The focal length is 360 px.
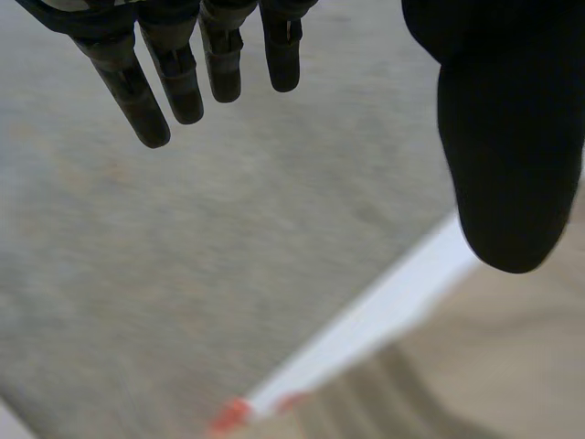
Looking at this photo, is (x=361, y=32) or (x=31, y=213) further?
(x=361, y=32)

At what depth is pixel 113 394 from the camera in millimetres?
538

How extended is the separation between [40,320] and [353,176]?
1.751ft

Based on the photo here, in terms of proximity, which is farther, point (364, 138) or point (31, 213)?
point (364, 138)

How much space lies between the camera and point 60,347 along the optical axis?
52.6 centimetres

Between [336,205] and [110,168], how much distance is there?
364mm

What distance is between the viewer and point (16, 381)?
514 millimetres

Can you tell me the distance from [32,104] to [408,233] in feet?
2.070

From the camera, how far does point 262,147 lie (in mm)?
591

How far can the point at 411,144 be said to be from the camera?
0.644m

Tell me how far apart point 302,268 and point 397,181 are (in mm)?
229

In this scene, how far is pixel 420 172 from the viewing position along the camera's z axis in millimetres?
646

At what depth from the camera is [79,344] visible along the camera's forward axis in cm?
53.1

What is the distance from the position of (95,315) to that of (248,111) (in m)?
0.395

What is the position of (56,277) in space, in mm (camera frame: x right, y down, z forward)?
(-351, 81, 527)

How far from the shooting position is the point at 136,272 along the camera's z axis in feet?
1.800

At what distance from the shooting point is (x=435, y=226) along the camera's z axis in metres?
0.649

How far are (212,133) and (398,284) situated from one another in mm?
379

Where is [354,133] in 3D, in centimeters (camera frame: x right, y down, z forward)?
(10.5, -15.5, 62.2)

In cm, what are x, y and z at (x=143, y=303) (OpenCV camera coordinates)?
(-23.0, 12.4, 54.9)
